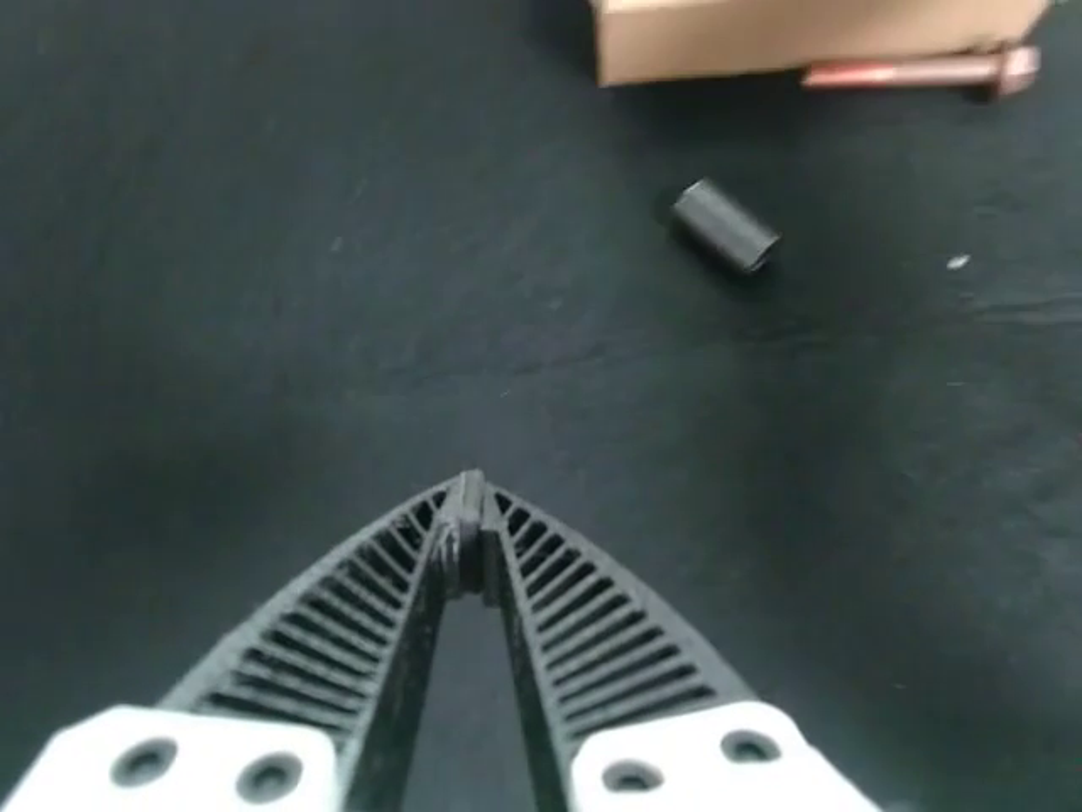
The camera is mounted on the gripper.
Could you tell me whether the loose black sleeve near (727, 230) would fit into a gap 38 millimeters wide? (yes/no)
Yes.
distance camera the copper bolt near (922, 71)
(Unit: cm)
27 centimeters.
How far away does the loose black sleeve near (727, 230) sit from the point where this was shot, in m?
0.26 meters.
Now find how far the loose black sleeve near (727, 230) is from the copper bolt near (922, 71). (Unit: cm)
10 centimeters.
